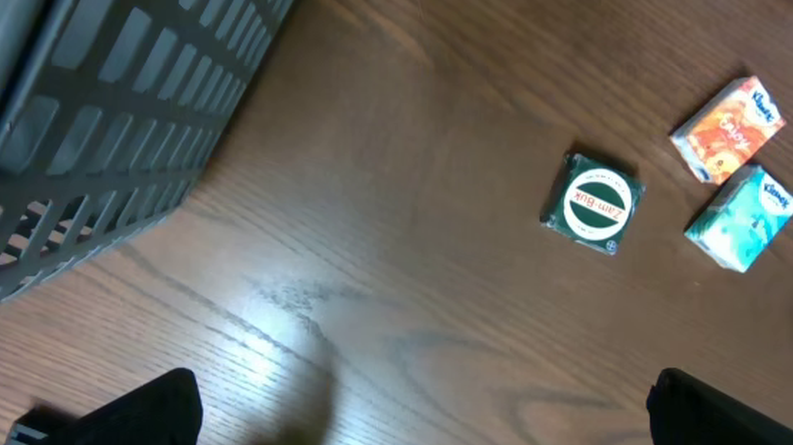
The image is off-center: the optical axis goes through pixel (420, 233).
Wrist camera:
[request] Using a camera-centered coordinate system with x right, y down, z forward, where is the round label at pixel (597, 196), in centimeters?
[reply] (13.7, -2.8, 36.2)
